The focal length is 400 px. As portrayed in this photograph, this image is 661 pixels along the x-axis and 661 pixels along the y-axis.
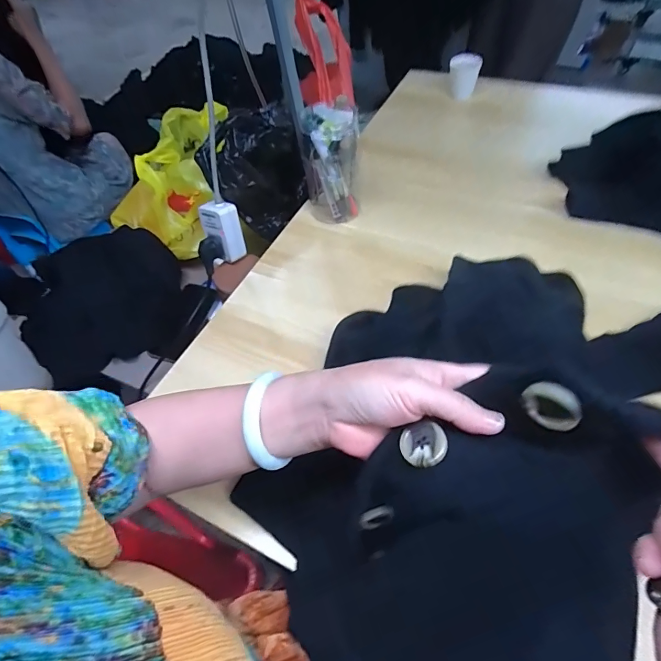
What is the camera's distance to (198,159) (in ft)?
2.047

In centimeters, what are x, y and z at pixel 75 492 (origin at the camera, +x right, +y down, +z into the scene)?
(-12.2, 7.7, 19.3)

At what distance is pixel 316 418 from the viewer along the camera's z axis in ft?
0.837

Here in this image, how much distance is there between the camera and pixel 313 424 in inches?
10.12

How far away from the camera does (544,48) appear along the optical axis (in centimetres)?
125.6

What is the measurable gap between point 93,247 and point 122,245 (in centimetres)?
6.1

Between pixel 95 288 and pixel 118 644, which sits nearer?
pixel 118 644

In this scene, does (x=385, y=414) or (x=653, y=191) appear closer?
(x=385, y=414)

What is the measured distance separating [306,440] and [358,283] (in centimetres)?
33.7

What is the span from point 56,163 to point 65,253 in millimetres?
778

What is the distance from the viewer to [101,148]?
1508 millimetres

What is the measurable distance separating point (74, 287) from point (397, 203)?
0.649m

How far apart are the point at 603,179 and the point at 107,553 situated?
2.414 feet

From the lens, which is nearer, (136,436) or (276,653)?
(136,436)

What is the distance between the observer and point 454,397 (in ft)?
0.748

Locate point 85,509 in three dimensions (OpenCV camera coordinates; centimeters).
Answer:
(-11.9, 8.7, 19.6)

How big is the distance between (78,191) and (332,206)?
116.0cm

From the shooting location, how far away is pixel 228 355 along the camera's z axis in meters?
0.531

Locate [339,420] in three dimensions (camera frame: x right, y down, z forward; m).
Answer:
(0.006, 0.056, 0.248)

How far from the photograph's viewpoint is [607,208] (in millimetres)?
590

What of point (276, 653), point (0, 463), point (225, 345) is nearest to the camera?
point (0, 463)

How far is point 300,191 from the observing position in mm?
671

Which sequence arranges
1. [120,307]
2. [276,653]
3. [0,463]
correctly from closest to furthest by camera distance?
[0,463], [276,653], [120,307]
